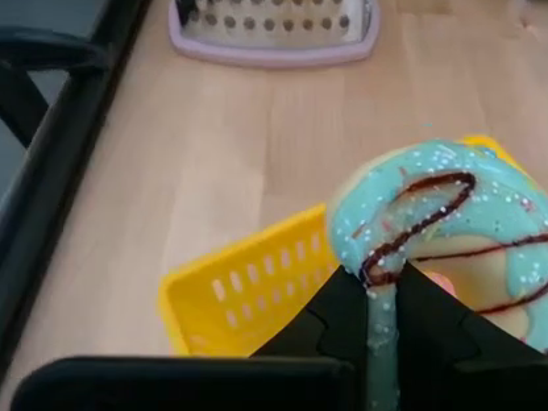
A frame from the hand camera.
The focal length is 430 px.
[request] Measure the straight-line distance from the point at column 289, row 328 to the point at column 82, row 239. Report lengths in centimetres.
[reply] ~18.9 cm
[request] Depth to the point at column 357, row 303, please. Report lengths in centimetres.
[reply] ~7.5 cm
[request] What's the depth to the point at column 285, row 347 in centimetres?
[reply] ~6.2 cm
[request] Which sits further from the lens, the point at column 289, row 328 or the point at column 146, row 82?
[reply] the point at column 146, row 82
